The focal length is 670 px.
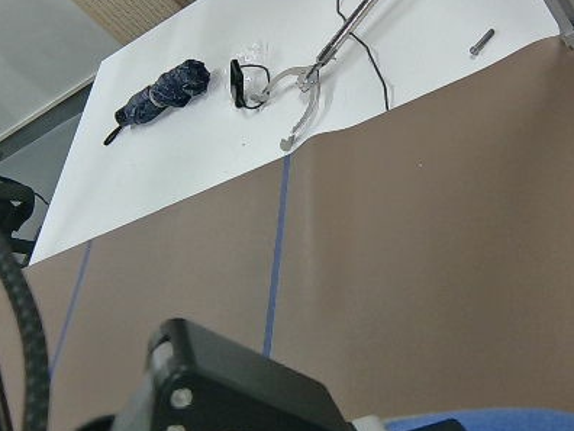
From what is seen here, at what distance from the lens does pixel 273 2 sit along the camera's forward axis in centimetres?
128.4

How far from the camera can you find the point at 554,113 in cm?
60.2

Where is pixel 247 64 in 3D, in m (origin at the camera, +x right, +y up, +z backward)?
(-0.073, 0.276, -1.223)

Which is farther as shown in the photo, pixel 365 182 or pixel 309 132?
pixel 309 132

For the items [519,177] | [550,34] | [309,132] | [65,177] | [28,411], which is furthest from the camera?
[65,177]

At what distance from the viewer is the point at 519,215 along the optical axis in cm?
58.0

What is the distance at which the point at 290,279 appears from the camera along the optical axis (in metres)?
0.74

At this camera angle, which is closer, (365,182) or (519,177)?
(519,177)

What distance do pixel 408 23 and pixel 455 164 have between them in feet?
1.32

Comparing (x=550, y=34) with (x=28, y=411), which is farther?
(x=550, y=34)

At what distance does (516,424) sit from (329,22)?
996 mm

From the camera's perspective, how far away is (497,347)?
21.24 inches

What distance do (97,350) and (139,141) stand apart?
1.810 ft

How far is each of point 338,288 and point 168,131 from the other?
720 millimetres

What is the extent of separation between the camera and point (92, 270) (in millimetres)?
1035

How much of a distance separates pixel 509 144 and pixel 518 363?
0.21 m

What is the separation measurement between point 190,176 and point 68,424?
0.45 m

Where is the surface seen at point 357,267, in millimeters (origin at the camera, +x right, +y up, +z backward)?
(71, -53, -680)

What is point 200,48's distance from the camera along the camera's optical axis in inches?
54.74

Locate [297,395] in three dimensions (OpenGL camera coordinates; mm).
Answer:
(3, -53, -202)

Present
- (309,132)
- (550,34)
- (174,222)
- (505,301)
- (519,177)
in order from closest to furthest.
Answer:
1. (505,301)
2. (519,177)
3. (550,34)
4. (174,222)
5. (309,132)

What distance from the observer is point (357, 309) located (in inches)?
25.83

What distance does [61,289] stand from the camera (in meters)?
1.07
